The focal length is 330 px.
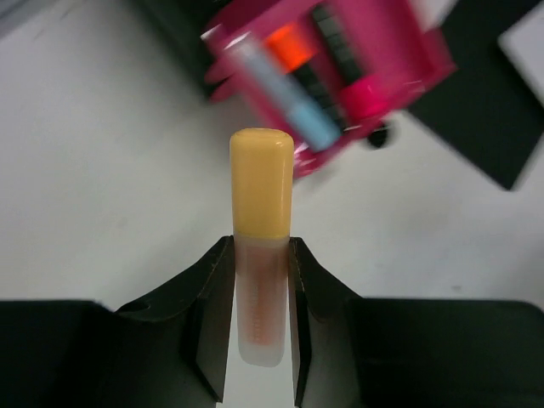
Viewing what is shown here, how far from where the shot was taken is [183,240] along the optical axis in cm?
38.4

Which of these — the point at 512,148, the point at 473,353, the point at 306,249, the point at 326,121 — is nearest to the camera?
the point at 473,353

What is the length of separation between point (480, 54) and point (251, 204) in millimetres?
478

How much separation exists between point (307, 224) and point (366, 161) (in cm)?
11.0

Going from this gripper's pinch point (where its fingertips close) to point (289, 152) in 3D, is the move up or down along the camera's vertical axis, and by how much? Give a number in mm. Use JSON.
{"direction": "up", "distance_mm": 36}

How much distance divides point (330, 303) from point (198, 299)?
31mm

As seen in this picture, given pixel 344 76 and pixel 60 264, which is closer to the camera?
pixel 344 76

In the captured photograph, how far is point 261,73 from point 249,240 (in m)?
0.183

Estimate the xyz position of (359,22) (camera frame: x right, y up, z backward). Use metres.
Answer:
(0.077, 0.168, -0.298)

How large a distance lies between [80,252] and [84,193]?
6.7cm

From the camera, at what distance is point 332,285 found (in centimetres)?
9.0

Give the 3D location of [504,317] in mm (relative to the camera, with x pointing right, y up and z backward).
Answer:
(23, -11, -33)

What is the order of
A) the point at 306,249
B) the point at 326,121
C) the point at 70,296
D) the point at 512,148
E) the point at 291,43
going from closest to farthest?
the point at 306,249, the point at 291,43, the point at 326,121, the point at 70,296, the point at 512,148

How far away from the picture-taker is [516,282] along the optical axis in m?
0.437

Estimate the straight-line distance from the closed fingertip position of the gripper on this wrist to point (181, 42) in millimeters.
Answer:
183

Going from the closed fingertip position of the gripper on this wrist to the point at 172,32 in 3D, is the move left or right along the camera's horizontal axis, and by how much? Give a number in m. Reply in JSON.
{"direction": "left", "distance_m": 0.071}

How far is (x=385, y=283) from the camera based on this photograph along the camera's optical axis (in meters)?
0.413

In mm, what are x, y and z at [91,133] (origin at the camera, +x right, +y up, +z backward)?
(-209, 85, -375)

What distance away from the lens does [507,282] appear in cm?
43.5

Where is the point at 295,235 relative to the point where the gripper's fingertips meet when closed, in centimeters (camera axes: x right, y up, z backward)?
(3.1, -1.7, -25.2)

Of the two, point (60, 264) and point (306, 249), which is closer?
point (306, 249)

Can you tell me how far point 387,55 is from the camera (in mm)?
309

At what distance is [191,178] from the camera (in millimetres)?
388

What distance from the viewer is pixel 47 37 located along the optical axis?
373 mm

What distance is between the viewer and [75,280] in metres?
0.366

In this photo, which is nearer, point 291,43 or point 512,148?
point 291,43

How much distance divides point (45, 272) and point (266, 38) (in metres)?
0.336
